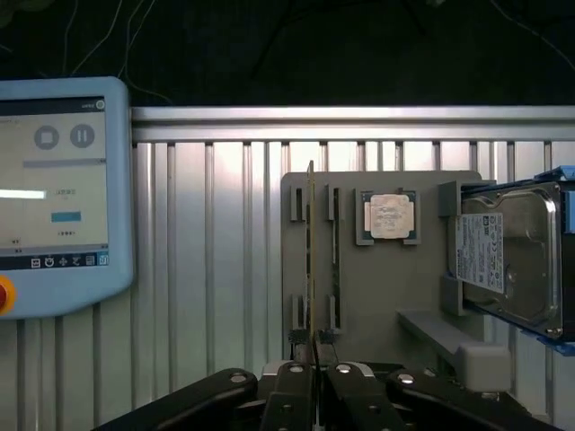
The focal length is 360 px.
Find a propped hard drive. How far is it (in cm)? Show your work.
Position in the image: (516, 226)
Edges: (513, 183), (513, 323)
Span in pixels = 323 - 183 = 140 px
Actual span: about 10.3 cm
Depth = focal length * actual span / span in pixels = 360 * 10.3 / 140 = 26.5 cm
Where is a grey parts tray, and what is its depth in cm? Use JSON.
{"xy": [375, 277], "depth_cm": 36.1}
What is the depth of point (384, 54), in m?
1.21
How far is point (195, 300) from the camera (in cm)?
36.7
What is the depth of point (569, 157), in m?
0.37
